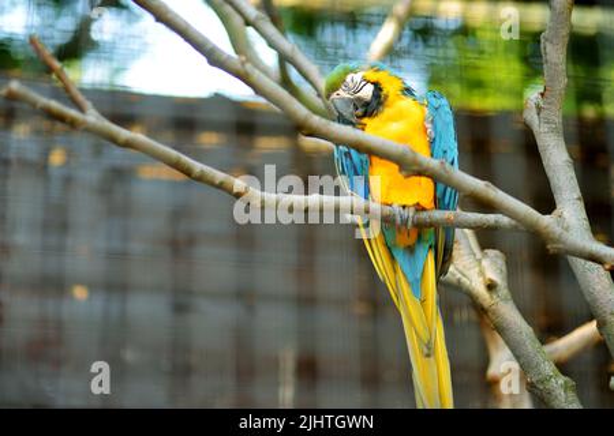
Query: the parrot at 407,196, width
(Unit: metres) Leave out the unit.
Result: 0.21
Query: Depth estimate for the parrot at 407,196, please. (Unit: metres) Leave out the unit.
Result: 2.66
